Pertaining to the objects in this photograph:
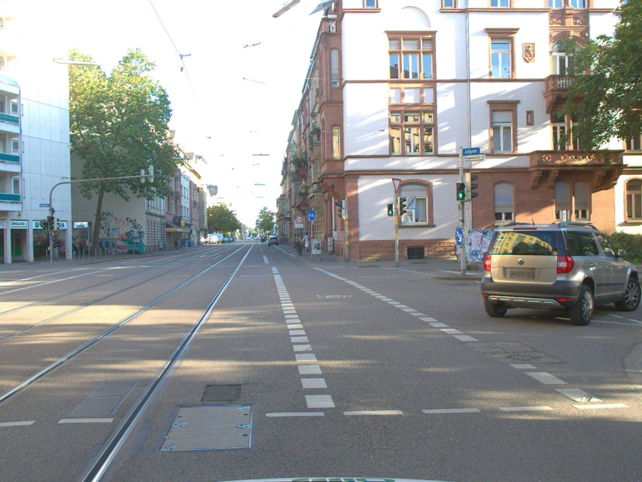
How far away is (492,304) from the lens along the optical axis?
1170 centimetres

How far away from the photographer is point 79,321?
39.9 feet

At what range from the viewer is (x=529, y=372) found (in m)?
7.09

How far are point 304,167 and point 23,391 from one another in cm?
6291

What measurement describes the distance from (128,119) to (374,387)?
57.8 meters

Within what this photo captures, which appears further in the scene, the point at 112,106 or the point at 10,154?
the point at 112,106

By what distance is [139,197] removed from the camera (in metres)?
64.0

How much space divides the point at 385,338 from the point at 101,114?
2422 inches

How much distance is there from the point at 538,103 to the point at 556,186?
15.3ft

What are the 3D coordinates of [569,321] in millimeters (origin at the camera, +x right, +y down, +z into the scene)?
(4278, 1313, 11228)

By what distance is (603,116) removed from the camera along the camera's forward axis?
101ft

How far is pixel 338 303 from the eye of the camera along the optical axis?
14.2m

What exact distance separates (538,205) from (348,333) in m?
30.3

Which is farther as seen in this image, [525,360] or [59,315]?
[59,315]

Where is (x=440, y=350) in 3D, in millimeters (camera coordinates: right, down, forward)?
(1570, 1367, 8524)

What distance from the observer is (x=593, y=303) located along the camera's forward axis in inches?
451

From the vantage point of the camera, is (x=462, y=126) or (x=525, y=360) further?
(x=462, y=126)

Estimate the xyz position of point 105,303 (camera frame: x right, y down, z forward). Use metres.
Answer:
(-5.33, 1.46, 15.95)

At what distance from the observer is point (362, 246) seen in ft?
120

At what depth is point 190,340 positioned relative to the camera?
10049mm

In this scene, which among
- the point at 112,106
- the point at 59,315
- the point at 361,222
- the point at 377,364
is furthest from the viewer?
the point at 112,106

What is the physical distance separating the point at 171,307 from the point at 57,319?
2528 millimetres

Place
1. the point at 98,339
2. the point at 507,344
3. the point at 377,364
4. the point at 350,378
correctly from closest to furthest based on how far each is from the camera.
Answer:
1. the point at 350,378
2. the point at 377,364
3. the point at 507,344
4. the point at 98,339
